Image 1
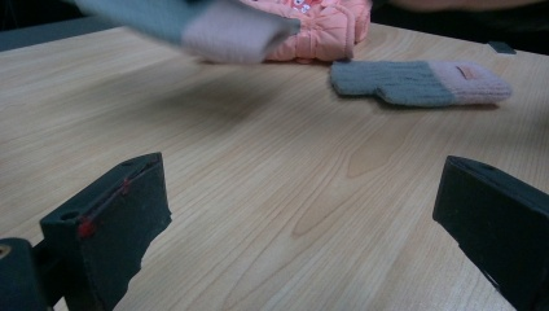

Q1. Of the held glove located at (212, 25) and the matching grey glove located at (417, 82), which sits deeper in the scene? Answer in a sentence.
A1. The matching grey glove is more distant.

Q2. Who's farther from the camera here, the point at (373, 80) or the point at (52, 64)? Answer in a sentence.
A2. I think the point at (52, 64).

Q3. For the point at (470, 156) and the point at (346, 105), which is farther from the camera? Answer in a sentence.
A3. I think the point at (346, 105).

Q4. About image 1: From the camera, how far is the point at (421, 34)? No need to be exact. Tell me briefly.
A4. Approximately 436 mm.

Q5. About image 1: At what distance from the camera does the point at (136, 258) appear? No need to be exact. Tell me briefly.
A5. Roughly 76 mm from the viewpoint.

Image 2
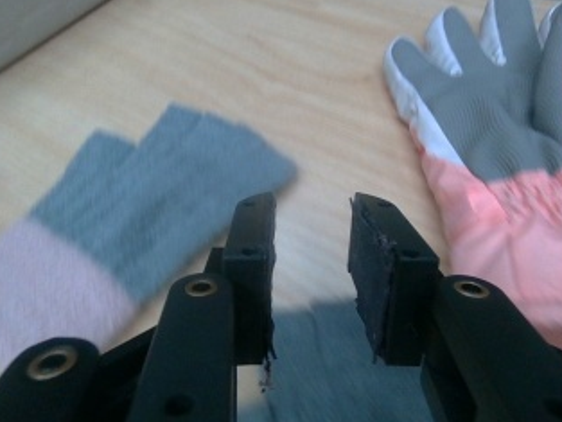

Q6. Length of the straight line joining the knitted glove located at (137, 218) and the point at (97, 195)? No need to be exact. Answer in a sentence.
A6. It comes to 30 mm.

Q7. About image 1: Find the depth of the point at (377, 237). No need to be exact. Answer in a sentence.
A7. The depth is 149 mm.

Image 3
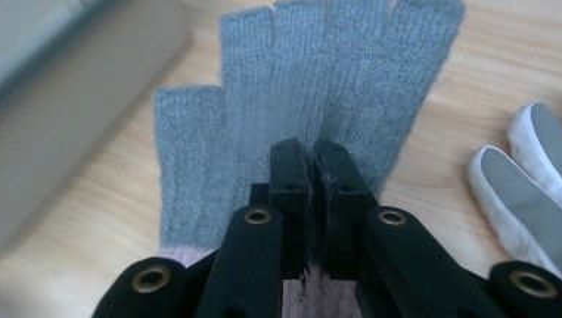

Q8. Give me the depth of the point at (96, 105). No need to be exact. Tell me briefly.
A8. Roughly 226 mm.

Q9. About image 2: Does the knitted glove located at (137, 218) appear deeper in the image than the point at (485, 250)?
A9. yes

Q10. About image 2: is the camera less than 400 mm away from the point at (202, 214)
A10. yes

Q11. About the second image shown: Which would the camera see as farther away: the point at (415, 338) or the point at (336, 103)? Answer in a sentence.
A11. The point at (336, 103) lies farther out.

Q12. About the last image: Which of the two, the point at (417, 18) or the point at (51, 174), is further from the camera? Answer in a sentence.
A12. It would be the point at (51, 174).

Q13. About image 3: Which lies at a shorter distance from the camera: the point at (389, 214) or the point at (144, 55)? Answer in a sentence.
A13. I'd say the point at (389, 214).

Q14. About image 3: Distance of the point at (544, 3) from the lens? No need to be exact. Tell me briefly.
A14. Maybe 249 mm.

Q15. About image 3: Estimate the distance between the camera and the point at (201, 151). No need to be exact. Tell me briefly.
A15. About 146 mm from the camera.

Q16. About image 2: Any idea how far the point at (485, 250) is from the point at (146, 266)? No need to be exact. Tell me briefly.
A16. ~135 mm

